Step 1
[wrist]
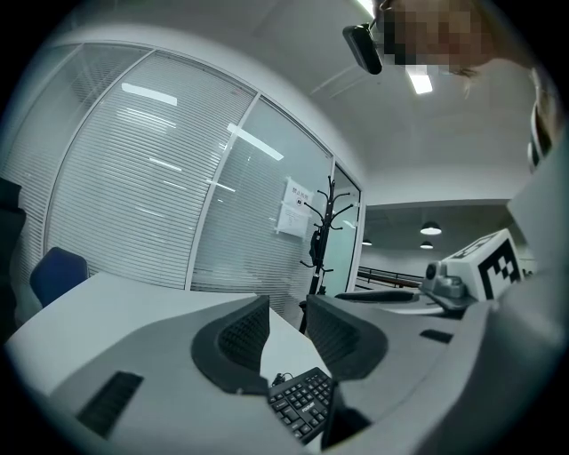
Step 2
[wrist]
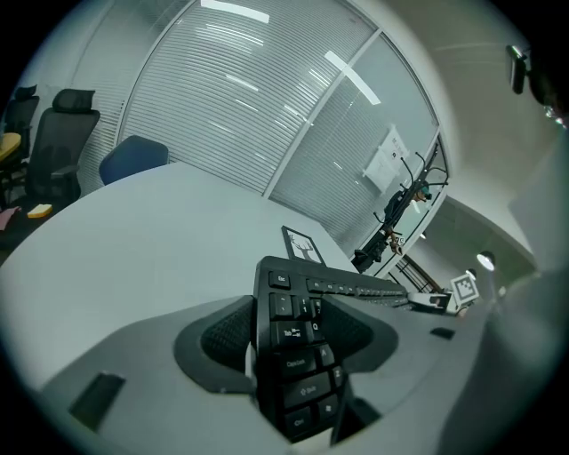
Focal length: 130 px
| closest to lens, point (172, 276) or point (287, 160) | point (172, 276) |
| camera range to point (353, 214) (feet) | 3 |
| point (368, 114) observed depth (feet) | 2 |
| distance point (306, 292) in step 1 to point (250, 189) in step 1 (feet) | 4 |
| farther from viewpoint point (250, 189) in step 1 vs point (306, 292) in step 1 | point (306, 292) in step 1 |
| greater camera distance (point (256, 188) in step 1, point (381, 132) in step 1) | point (381, 132) in step 1 |
